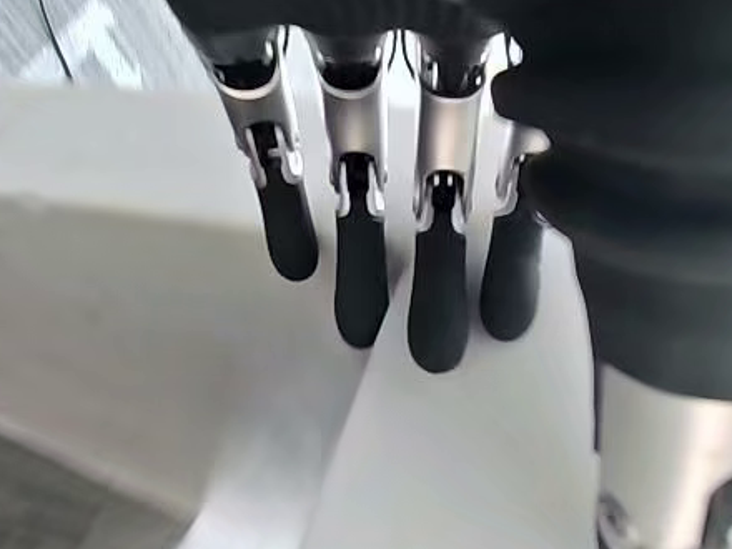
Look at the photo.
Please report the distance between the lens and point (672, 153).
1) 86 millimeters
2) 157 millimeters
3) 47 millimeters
3
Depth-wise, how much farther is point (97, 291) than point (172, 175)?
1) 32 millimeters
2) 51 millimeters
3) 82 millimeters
1
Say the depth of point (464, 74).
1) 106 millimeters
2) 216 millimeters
1
